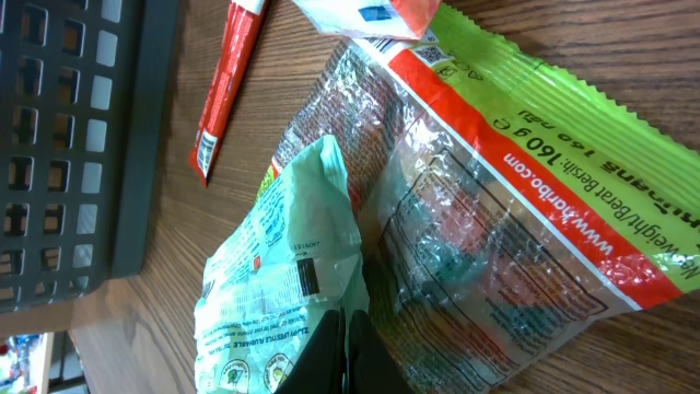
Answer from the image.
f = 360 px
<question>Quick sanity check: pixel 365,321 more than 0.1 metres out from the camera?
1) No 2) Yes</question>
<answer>1) No</answer>
